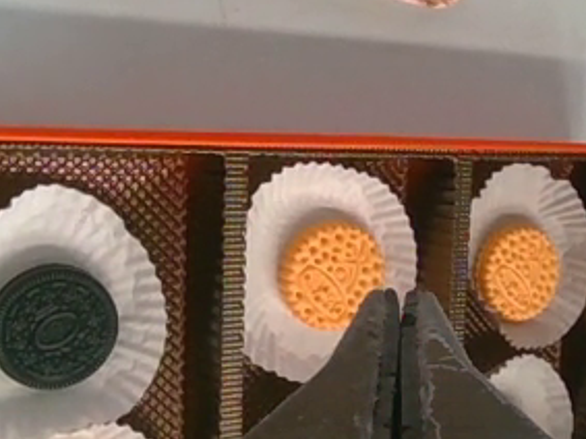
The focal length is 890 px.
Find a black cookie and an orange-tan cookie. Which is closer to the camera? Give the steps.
Black cookie: pixel (54, 317), depth ≈ 32.7 cm
Orange-tan cookie: pixel (330, 272), depth ≈ 38.9 cm
Depths: 32.7 < 38.9
Answer: black cookie
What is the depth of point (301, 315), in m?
0.386
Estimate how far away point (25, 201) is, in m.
0.321
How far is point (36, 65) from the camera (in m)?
0.332
